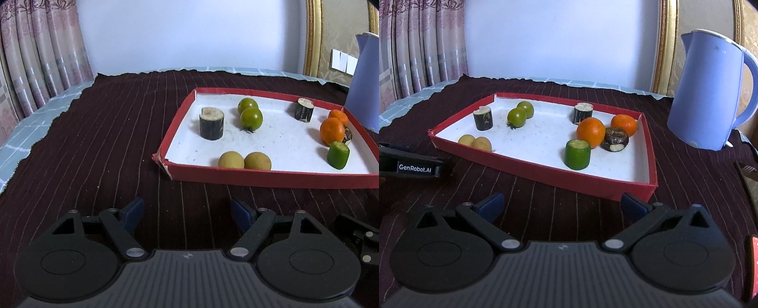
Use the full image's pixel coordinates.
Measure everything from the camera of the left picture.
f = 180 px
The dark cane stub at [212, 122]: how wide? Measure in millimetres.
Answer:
31
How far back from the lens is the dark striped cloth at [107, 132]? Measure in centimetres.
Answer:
28.6
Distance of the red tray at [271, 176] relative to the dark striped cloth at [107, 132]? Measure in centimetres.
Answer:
26.5
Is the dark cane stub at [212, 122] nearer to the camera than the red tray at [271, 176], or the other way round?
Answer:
red tray
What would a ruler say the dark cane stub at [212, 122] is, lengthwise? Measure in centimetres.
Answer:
4.6
